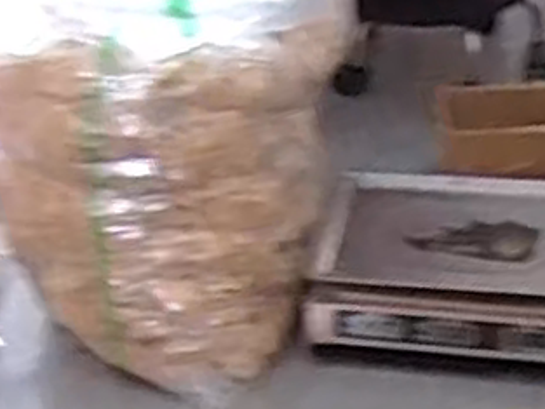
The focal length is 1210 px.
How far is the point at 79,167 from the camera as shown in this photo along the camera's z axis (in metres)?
1.23

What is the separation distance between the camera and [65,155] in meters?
1.22

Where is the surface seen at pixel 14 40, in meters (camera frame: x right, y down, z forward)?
(-0.276, -0.175, 1.299)

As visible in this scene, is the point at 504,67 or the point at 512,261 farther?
the point at 504,67

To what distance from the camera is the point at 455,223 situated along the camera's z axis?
4.498 feet

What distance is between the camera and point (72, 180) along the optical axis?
1.23 metres

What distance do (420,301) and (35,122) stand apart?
449 millimetres

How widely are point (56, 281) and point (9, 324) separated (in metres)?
0.23

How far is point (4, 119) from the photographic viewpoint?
129.3 cm

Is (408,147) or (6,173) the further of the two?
(408,147)

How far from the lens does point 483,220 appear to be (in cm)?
137.6

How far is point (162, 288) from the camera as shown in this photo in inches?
49.95

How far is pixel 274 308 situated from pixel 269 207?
12.6cm

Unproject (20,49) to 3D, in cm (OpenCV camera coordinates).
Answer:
(-26.3, -16.1, 126.2)

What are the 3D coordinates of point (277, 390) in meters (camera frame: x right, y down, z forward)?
(0.006, 0.203, 1.311)

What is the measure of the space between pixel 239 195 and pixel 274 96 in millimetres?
123

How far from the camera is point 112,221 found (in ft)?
4.05

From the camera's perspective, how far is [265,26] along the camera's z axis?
4.117 feet

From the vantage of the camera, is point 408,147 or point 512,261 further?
point 408,147

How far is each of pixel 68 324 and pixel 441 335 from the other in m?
0.41

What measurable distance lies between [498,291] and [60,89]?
50.0 centimetres
